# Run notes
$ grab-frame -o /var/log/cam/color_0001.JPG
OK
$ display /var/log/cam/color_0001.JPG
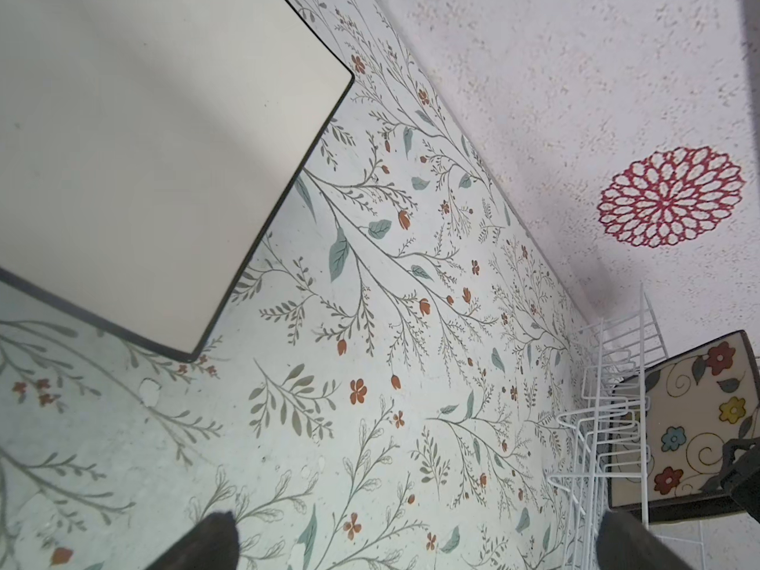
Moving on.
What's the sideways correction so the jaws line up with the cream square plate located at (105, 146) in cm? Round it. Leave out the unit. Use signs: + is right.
-13
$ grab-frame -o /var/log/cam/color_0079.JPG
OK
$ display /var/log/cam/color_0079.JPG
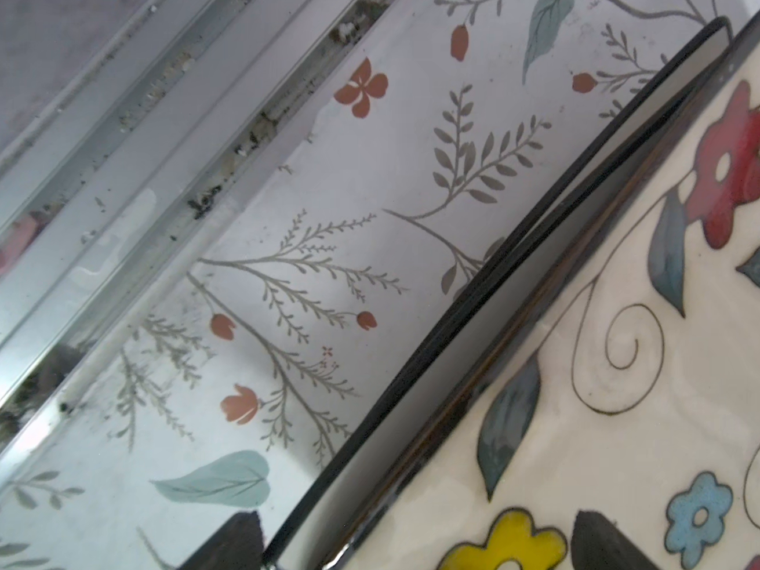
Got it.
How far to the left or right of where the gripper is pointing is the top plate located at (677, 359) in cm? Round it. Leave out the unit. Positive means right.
9
